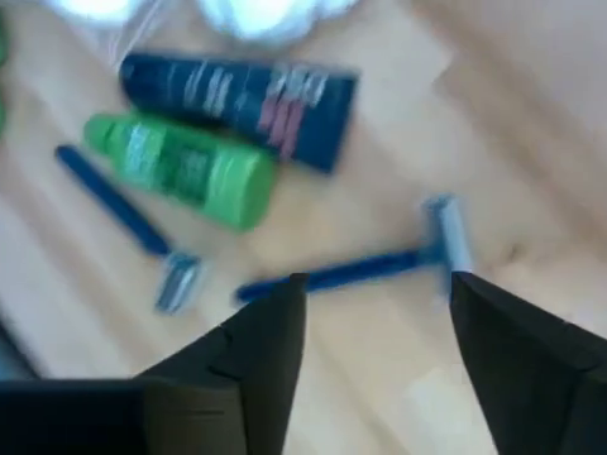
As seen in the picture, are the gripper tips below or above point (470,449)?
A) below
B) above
B) above

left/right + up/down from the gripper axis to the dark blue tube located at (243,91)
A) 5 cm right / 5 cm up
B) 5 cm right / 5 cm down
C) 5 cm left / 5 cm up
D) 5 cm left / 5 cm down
C) 5 cm left / 5 cm up

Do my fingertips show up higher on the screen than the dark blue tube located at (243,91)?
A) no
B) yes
A) no

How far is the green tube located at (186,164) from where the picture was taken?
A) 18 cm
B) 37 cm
A) 18 cm

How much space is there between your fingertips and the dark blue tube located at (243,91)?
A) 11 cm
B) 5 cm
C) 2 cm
A) 11 cm

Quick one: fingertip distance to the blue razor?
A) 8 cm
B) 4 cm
A) 8 cm

